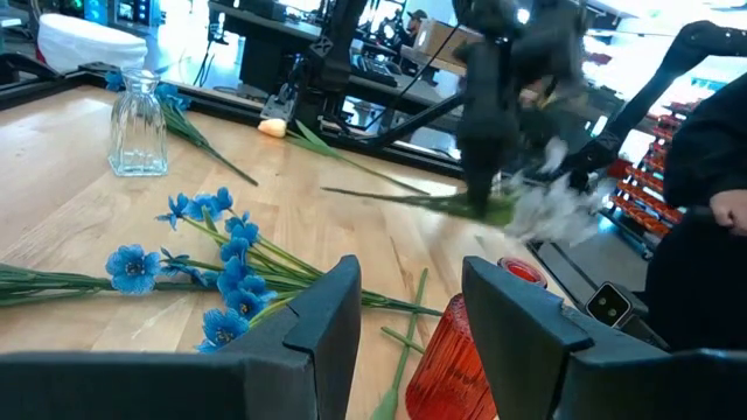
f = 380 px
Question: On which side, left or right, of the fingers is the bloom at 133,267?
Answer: left

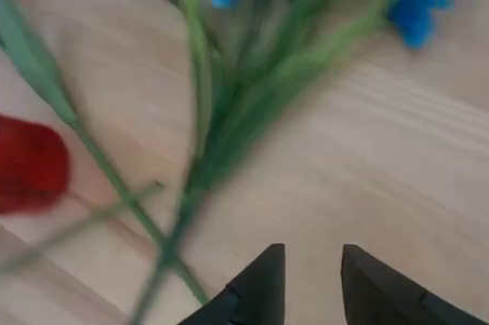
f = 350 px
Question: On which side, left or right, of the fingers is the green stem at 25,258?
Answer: left

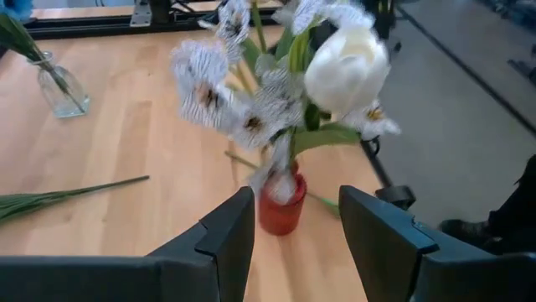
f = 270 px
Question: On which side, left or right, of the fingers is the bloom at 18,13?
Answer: left

